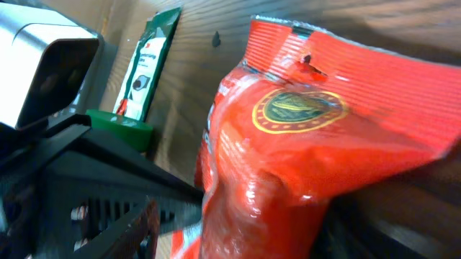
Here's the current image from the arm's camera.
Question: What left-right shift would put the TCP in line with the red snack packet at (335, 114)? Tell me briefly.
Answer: Estimate: 40mm right.

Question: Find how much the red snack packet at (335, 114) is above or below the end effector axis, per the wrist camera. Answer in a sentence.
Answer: Move 40mm up.

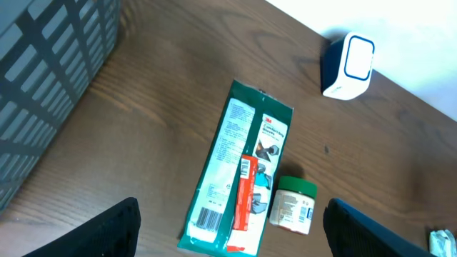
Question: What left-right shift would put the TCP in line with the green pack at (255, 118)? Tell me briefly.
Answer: Estimate: 48mm right.

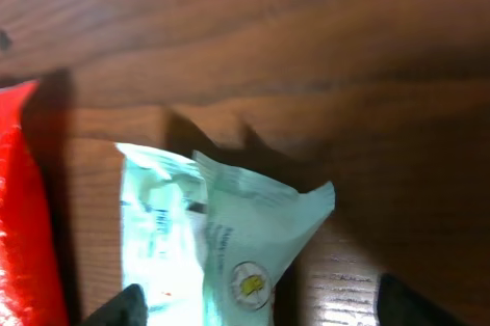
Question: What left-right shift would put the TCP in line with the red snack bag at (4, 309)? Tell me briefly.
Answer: Estimate: 118mm left.

